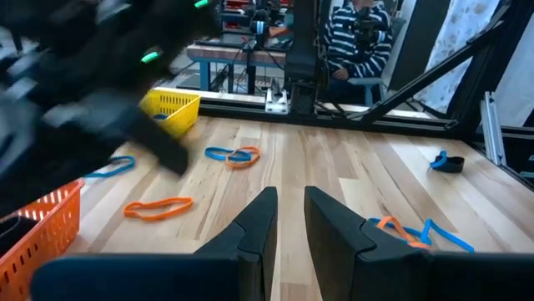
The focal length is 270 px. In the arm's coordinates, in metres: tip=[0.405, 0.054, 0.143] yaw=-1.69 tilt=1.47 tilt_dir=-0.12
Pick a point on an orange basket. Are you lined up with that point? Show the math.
Orange basket: pixel (54, 209)
Spot straight below the gripper: below the picture
Error right in the picture: about -0.190 m
Error up in the picture: about 0.096 m
Picture right, in the arm's axes = (cos(yaw), sin(yaw)) = (cos(-1.69), sin(-1.69)) = (-0.119, -0.993)
Picture up, in the arm's axes = (-sin(yaw), cos(yaw)) = (0.993, -0.119)
Move = error right * picture right + error up * picture up = -0.190 * (-0.119, -0.993) + 0.096 * (0.993, -0.119) = (0.118, 0.177) m
Target = tip + move = (0.405, 0.054) + (0.118, 0.177) = (0.523, 0.231) m
Length of the move = sqrt(0.118^2 + 0.177^2) = 0.213 m
Lined up (within 0.02 m)? 0.213 >= 0.02, so no
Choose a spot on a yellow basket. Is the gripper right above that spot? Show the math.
Yellow basket: pixel (177, 117)
Spot straight below the gripper: below the picture
Error right in the picture: about -0.163 m
Error up in the picture: about 0.350 m
Picture right, in the arm's axes = (cos(yaw), sin(yaw)) = (cos(-1.69), sin(-1.69)) = (-0.119, -0.993)
Picture up, in the arm's axes = (-sin(yaw), cos(yaw)) = (0.993, -0.119)
Move = error right * picture right + error up * picture up = -0.163 * (-0.119, -0.993) + 0.350 * (0.993, -0.119) = (0.367, 0.120) m
Target = tip + move = (0.405, 0.054) + (0.367, 0.120) = (0.772, 0.174) m
Length of the move = sqrt(0.367^2 + 0.120^2) = 0.386 m
Lined up (within 0.02 m)? 0.386 >= 0.02, so no
